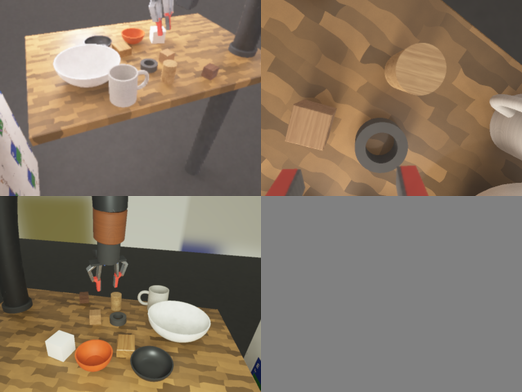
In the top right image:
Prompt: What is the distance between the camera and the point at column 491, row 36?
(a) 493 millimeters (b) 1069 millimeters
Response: (b) 1069 millimeters

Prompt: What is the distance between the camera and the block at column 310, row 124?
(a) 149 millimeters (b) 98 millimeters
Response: (a) 149 millimeters

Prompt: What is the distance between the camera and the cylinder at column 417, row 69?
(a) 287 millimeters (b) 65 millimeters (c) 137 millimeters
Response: (c) 137 millimeters

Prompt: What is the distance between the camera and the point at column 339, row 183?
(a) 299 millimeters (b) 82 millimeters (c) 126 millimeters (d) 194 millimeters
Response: (d) 194 millimeters

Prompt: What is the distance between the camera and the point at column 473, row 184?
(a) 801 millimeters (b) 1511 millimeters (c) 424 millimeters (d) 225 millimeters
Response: (d) 225 millimeters

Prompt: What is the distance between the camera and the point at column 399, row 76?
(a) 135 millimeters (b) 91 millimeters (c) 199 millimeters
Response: (a) 135 millimeters

